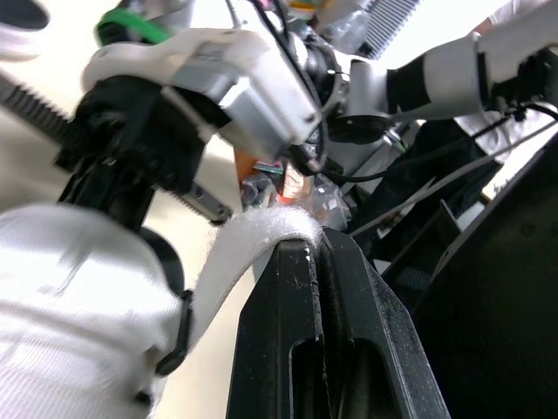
The estimated depth of pixel (221, 106) from the camera is 4.3 in.
Pixel (463, 106) has a depth from the camera of 10.9 in.
From pixel (463, 106) to pixel (266, 142) it is 8.9 in.
Between pixel (44, 230) and pixel (126, 175), the one that lies farther from the camera is pixel (126, 175).
Measured from the camera, the farther of pixel (322, 94) and pixel (266, 142) is pixel (322, 94).
The distance separating pixel (126, 175) and pixel (322, 94) is roughly 7.8 in.
Pixel (264, 315) lies at roughly 2.4 in from the camera.
Pixel (264, 315) and pixel (221, 106) are 2.8 in apart.
